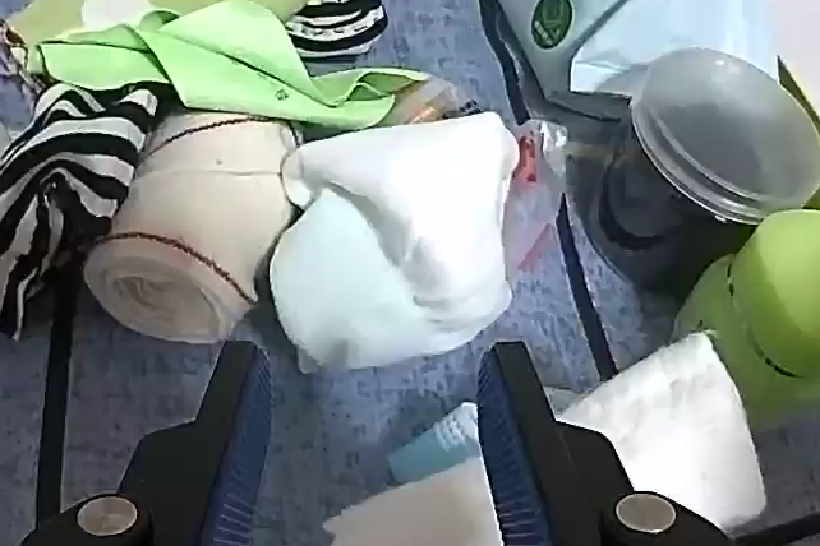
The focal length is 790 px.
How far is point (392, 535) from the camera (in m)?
0.16
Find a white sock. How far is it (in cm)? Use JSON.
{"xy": [396, 240], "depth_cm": 19.3}
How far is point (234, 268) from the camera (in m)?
0.20
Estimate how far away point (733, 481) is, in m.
0.15
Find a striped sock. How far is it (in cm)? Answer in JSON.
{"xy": [54, 204], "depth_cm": 18.0}
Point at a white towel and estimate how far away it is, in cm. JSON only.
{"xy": [663, 431], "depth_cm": 15.0}
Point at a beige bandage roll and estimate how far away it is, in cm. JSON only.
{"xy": [194, 230], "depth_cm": 19.6}
